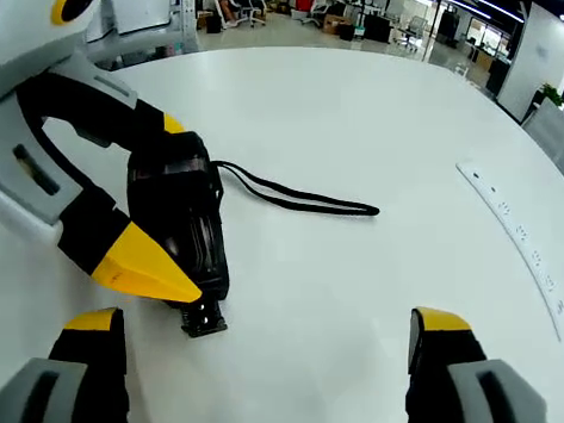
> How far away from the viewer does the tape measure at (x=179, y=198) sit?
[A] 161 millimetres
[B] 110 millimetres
[B] 110 millimetres
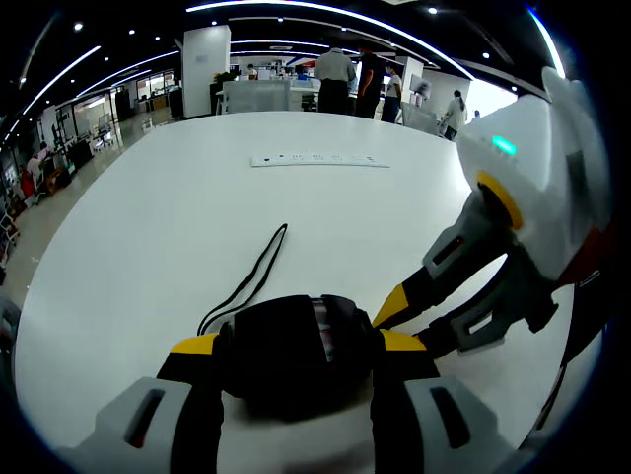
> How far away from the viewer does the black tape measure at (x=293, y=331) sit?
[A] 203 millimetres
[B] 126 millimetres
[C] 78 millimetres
[C] 78 millimetres
